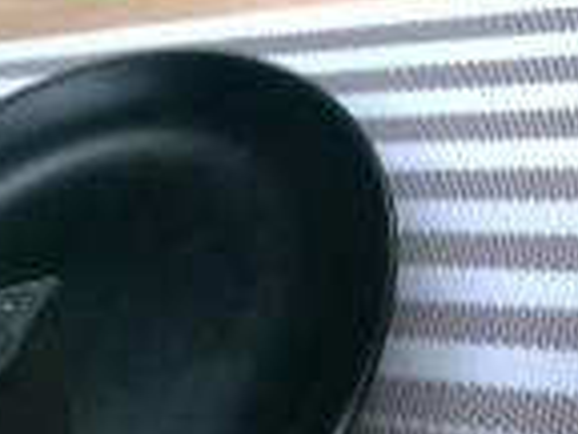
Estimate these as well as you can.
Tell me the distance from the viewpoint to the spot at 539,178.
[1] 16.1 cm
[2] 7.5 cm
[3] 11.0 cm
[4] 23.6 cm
[4] 23.6 cm
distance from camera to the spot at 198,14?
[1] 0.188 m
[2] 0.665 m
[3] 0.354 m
[3] 0.354 m
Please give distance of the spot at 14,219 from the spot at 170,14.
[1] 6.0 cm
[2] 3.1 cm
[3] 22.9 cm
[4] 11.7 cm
[4] 11.7 cm
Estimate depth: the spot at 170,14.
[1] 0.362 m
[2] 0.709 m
[1] 0.362 m
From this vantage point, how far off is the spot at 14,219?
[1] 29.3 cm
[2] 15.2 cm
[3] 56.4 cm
[1] 29.3 cm
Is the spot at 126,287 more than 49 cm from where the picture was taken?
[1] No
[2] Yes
[1] No
